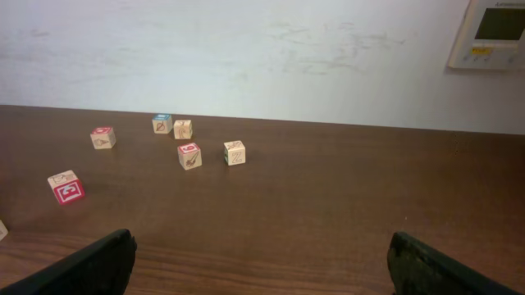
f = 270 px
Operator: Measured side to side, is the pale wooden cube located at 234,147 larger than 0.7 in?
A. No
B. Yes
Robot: B.
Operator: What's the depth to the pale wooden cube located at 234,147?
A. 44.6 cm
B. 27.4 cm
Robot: A.
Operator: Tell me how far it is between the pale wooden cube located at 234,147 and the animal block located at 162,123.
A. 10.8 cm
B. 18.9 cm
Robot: B.
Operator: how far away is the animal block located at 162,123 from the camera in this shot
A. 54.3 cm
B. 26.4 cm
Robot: A.
